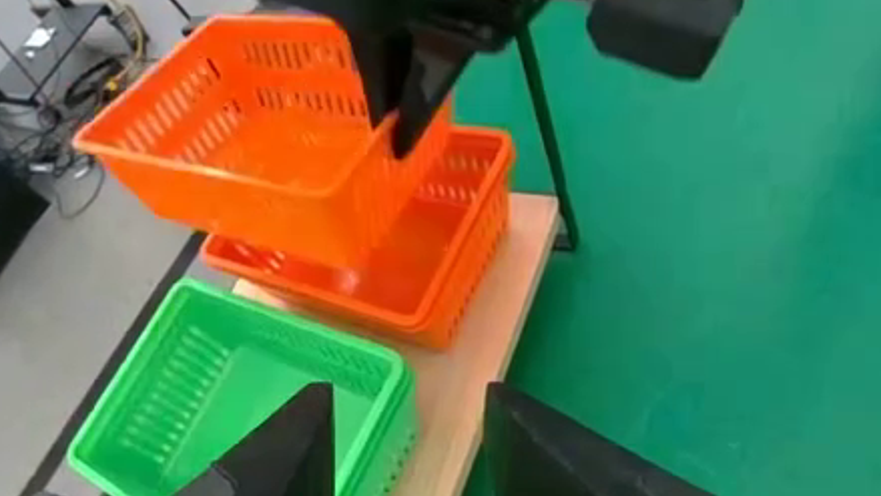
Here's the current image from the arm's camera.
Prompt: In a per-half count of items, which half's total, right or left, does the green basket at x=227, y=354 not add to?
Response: right

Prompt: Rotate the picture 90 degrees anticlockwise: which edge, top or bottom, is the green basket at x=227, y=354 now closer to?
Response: bottom

